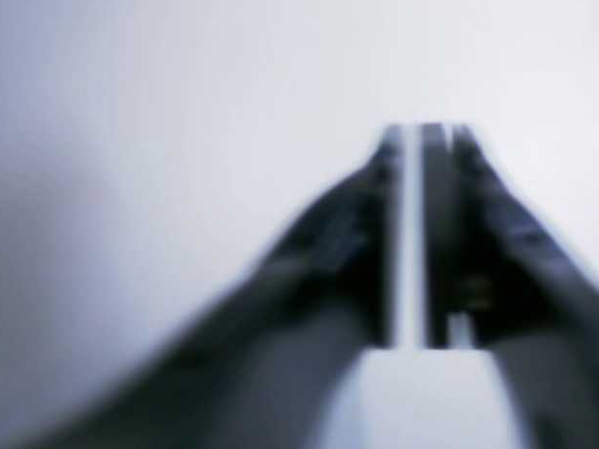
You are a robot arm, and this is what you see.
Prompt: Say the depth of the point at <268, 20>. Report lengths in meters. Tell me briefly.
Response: Roughly 0.275 m from the viewpoint.

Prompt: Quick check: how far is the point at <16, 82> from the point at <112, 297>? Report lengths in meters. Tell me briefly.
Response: It comes to 0.126 m.

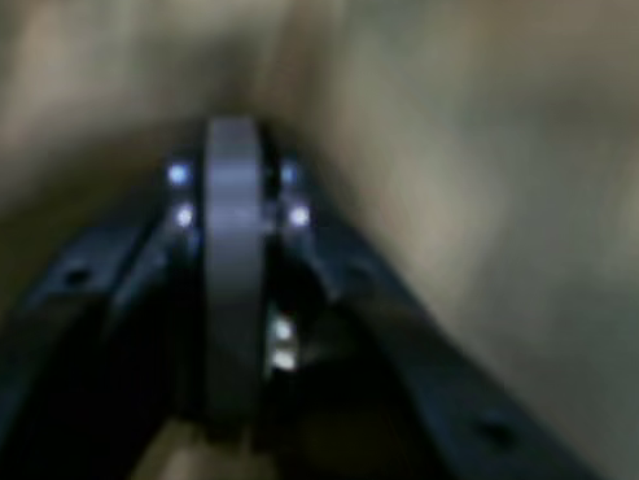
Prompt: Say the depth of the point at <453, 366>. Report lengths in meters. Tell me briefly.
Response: Roughly 0.074 m from the viewpoint.

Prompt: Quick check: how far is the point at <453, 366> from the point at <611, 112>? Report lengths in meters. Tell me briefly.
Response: It comes to 0.085 m.

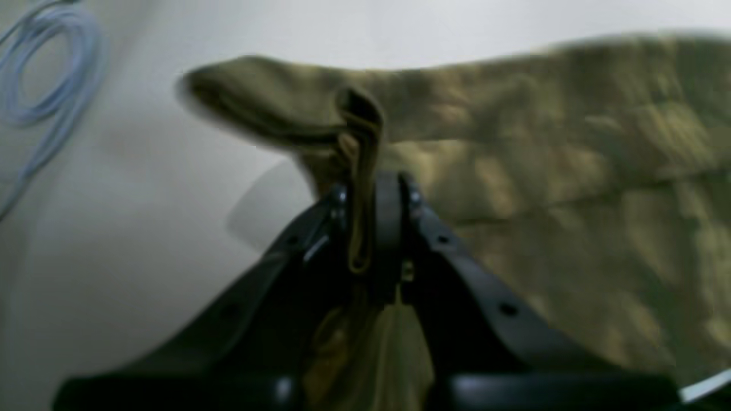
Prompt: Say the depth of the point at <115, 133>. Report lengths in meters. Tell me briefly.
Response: Roughly 0.234 m from the viewpoint.

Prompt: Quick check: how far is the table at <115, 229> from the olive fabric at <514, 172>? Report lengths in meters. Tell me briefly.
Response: It comes to 0.272 m.

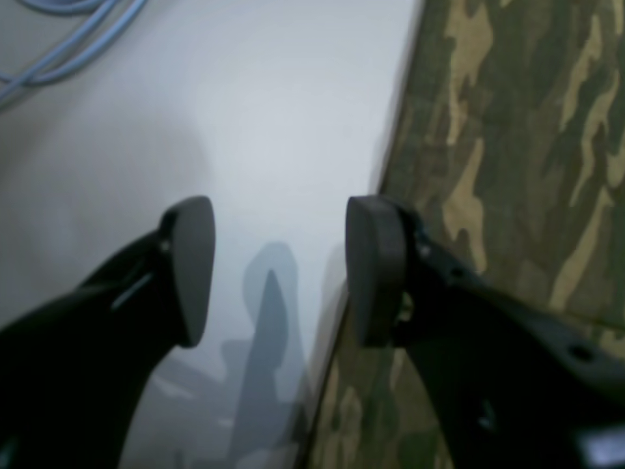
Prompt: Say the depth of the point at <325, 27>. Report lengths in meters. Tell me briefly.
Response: Roughly 0.181 m from the viewpoint.

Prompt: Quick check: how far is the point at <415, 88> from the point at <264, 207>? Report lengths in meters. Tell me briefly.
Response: It comes to 0.093 m.

